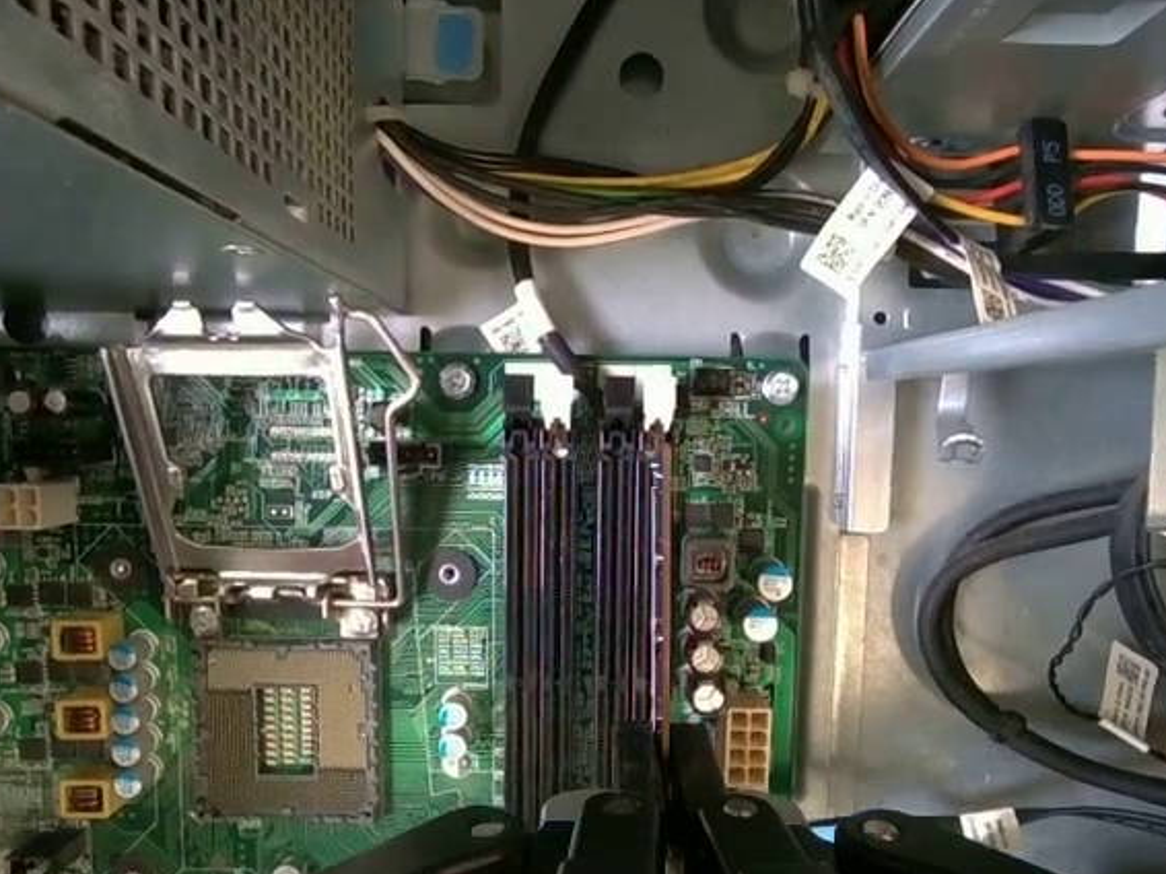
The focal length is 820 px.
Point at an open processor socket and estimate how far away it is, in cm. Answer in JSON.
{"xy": [285, 722], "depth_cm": 18.8}
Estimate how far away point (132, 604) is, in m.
0.185
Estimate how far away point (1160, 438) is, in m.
0.143
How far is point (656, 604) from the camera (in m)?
0.179
